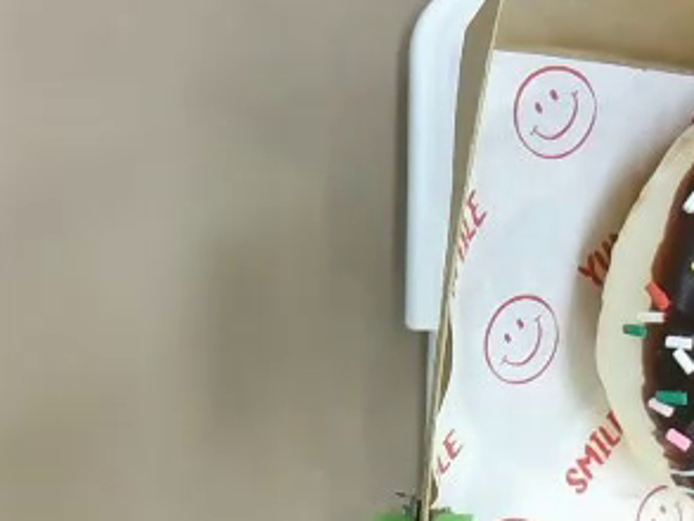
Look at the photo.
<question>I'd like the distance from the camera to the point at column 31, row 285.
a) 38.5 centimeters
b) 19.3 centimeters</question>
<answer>a</answer>
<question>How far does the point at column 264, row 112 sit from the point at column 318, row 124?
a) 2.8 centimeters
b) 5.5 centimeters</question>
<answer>a</answer>
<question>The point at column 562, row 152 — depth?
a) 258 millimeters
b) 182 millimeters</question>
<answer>b</answer>
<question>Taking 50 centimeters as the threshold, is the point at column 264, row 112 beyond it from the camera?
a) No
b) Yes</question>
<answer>a</answer>
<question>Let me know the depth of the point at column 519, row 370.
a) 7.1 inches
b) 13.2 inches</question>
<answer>a</answer>
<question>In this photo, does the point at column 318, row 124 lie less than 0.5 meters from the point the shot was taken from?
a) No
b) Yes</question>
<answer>b</answer>
